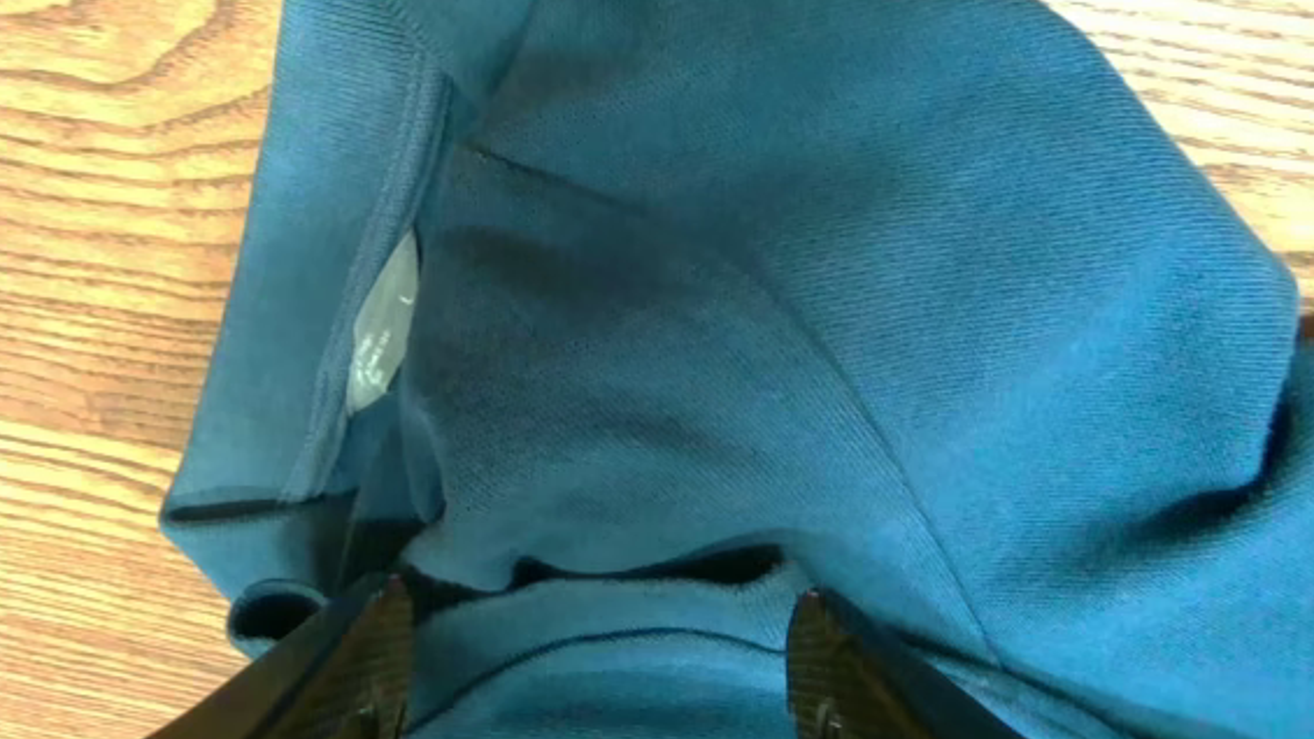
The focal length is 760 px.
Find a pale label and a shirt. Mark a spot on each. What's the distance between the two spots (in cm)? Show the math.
Pale label: pixel (389, 326), depth ≈ 18.1 cm
Shirt: pixel (836, 277), depth ≈ 15.0 cm
Gap in the image plane ≈ 9.8 cm
Depth gap = 18.1 - 15.0 = 3.1 cm
Straight-line distance = √(gap in the image plane² + depth gap²) = √(9.8² + 3.1²) = 10.3 cm
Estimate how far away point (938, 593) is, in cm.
17.6
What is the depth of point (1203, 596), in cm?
17.1
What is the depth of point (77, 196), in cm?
18.8
